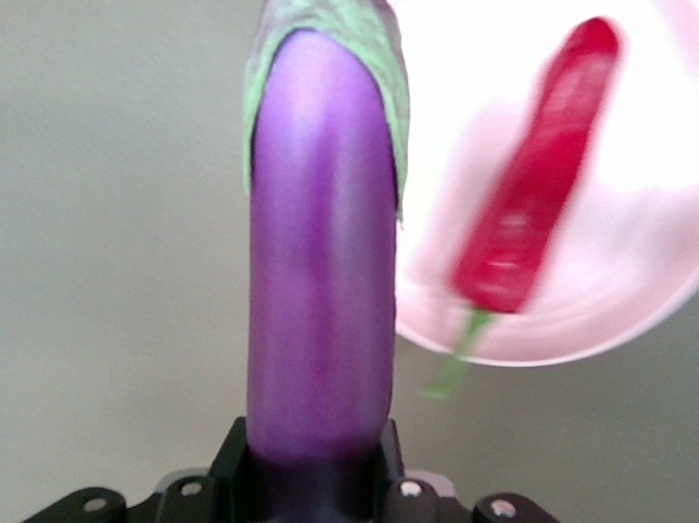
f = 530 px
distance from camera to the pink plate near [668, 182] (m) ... 0.254
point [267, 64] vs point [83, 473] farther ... point [83, 473]
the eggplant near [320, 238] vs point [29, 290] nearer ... eggplant near [320, 238]
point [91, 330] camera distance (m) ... 0.323
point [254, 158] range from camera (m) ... 0.117
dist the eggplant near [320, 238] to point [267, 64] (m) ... 0.038
